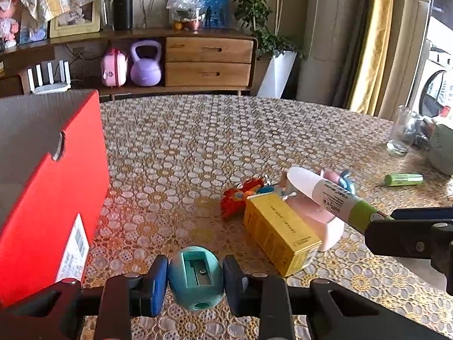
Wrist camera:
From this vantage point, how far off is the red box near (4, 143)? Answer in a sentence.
Judging by eye, the red box near (4, 143) is 263 mm from the camera.
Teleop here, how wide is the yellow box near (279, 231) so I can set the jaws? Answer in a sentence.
The width of the yellow box near (279, 231) is 42 mm.
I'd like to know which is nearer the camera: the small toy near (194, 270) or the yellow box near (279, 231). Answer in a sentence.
Measured from the camera, the closer of the small toy near (194, 270) and the yellow box near (279, 231) is the small toy.
